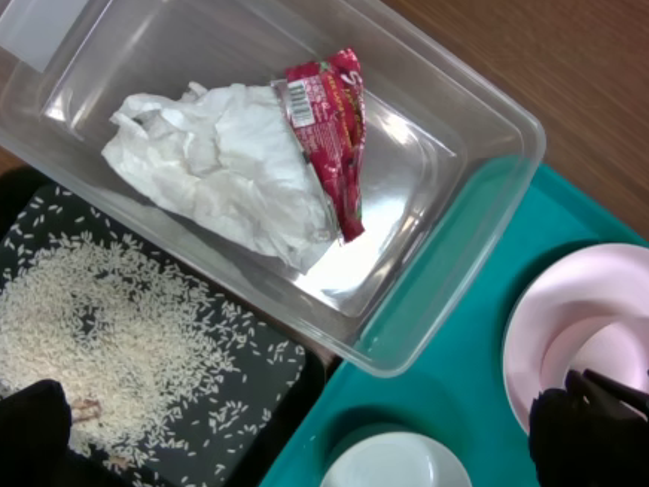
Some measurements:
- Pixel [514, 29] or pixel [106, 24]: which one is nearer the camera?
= pixel [106, 24]
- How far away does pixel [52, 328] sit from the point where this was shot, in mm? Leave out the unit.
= 360
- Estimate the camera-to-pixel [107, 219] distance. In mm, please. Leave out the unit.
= 361
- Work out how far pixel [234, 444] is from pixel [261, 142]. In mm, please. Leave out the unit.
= 239
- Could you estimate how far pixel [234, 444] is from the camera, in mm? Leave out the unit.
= 386
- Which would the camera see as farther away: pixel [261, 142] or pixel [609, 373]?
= pixel [609, 373]
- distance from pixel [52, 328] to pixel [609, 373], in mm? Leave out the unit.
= 458
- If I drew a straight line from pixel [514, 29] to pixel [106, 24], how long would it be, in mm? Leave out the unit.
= 324
